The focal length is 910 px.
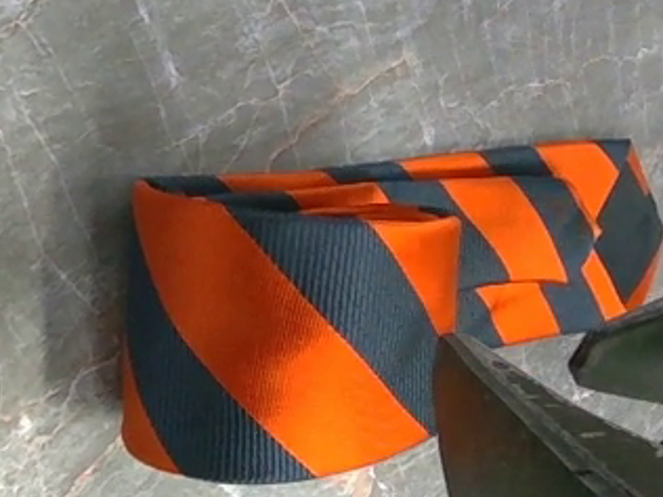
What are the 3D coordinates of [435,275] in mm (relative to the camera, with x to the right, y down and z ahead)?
(21, 6, 194)

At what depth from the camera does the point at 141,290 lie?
0.603 feet

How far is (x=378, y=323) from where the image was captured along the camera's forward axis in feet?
0.60

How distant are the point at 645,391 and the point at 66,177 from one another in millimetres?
137

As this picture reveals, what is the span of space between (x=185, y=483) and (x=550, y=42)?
0.19m

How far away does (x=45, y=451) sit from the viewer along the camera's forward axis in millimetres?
193

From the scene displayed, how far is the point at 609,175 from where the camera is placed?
32.6 cm

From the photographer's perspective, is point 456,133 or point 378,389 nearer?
point 378,389

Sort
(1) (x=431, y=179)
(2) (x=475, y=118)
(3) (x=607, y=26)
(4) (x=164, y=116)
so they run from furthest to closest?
1. (3) (x=607, y=26)
2. (2) (x=475, y=118)
3. (1) (x=431, y=179)
4. (4) (x=164, y=116)

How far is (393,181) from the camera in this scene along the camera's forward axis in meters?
0.25

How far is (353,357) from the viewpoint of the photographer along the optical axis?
18.0 cm

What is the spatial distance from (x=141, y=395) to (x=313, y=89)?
9.5cm

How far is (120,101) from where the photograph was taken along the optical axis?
196mm

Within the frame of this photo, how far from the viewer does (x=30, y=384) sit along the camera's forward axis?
0.19 m

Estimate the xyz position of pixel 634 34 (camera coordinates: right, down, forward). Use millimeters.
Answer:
(109, -78, 344)

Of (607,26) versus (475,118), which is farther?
(607,26)

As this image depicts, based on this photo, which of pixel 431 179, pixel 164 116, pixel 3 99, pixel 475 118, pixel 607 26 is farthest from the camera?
pixel 607 26

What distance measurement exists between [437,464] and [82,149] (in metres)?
0.16

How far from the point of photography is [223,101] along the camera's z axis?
0.708 feet

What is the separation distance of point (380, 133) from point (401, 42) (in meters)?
0.03

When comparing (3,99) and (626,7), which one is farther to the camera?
(626,7)

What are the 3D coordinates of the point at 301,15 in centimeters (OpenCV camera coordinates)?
(-0.8, -5.9, 23.0)

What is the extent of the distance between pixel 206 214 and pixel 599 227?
18.6 centimetres
